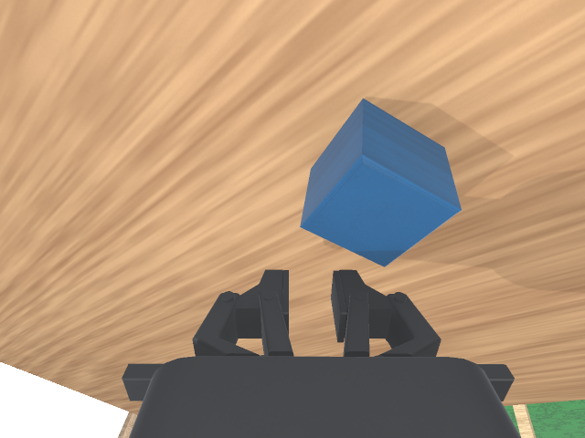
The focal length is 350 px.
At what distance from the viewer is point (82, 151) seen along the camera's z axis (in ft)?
0.540

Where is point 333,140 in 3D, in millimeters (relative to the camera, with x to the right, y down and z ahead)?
(16, -31, 137)

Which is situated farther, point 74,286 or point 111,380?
point 111,380

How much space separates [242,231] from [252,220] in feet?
0.037

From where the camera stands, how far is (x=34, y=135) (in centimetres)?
16.2

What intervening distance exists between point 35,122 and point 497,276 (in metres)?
0.236

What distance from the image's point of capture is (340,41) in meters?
0.114

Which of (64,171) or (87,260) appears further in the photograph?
(87,260)

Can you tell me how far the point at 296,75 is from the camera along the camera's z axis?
124 millimetres

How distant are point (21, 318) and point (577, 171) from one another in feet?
1.386

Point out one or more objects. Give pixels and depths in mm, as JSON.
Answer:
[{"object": "cube", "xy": [378, 187], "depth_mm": 106}]

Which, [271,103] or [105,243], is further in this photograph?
[105,243]

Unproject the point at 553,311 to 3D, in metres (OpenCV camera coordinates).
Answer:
(0.147, 0.052, 0.198)

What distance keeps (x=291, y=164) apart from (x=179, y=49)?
2.38 inches

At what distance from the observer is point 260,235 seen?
0.189m

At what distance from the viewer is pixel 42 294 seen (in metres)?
0.281

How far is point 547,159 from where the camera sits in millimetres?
132

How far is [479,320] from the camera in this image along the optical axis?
0.215 metres
